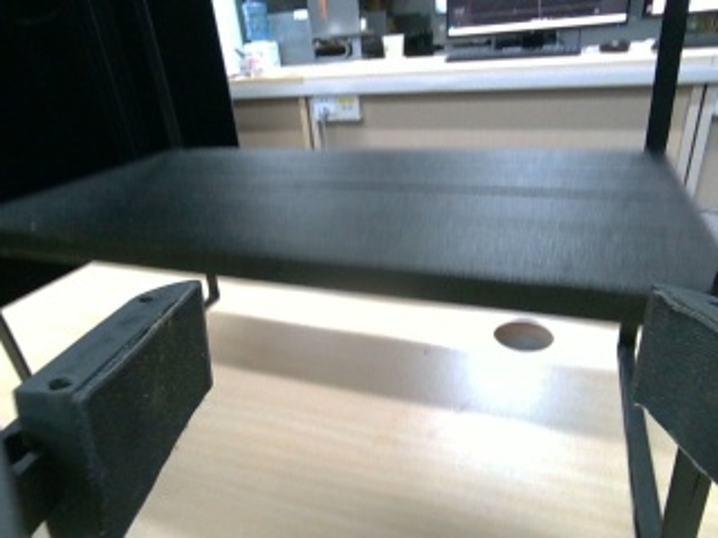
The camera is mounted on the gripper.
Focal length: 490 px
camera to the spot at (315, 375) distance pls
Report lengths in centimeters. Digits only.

41.9

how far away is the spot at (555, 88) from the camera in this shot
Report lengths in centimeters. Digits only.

122.4

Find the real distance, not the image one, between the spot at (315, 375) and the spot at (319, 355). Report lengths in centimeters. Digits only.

2.9

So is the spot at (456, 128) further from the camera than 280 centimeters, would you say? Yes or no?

no

